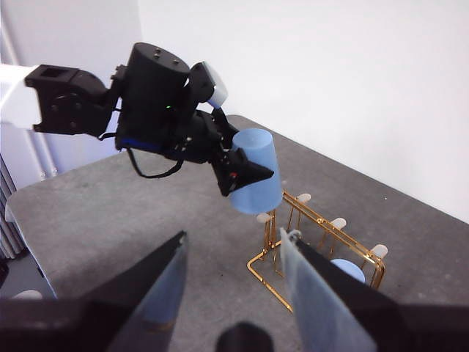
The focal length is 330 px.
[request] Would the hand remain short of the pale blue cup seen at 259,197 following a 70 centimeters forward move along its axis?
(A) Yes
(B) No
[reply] (B)
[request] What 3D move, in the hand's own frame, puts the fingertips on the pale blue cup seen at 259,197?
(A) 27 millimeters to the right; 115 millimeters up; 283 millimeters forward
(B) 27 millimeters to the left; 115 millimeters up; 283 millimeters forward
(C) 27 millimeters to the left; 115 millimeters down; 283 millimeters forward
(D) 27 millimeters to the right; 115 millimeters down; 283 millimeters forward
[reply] (D)
